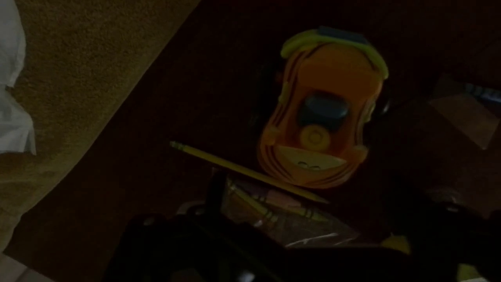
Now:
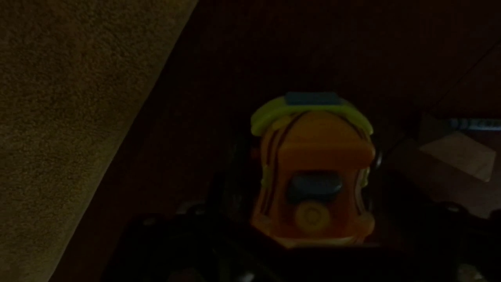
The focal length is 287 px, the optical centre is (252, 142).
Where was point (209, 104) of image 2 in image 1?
[250, 23]
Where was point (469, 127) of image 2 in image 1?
[482, 94]
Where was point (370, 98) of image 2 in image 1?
[396, 47]
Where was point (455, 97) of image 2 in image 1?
[476, 63]
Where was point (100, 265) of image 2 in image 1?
[126, 155]
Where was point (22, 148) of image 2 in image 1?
[86, 28]
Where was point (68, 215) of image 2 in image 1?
[110, 101]
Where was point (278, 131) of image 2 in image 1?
[305, 50]
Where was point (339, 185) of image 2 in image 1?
[346, 109]
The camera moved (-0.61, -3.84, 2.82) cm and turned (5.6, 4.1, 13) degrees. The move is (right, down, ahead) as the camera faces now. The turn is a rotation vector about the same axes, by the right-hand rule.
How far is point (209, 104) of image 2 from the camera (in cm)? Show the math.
In image 1: (250, 23)
Lens distortion: small
With the camera's turn undone = (250, 23) rotated by (-5.6, -4.1, -13) degrees = (207, 59)
Disparity in y = 59 - 104 = -45 px
Pixels from centre = 59 - 142 = -83 px
Depth = (focal length * move down - pixels from centre * move ahead) / disparity = (287 * (-3.84) - (-83) * 2.82) / (-45) = (-1102.08 - (-234.06)) / (-45) = -868.02 / (-45) = 19.3 cm
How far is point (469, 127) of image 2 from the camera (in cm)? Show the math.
In image 1: (482, 94)
Lens distortion: small
With the camera's turn undone = (482, 94) rotated by (-5.6, -4.1, -13) degrees = (434, 79)
Disparity in y = 79 - 127 = -48 px
Pixels from centre = 79 - 142 = -63 px
Depth = (focal length * move down - pixels from centre * move ahead) / disparity = (287 * (-3.84) - (-63) * 2.82) / (-48) = (-1102.08 - (-177.66)) / (-48) = -924.42 / (-48) = 19.3 cm
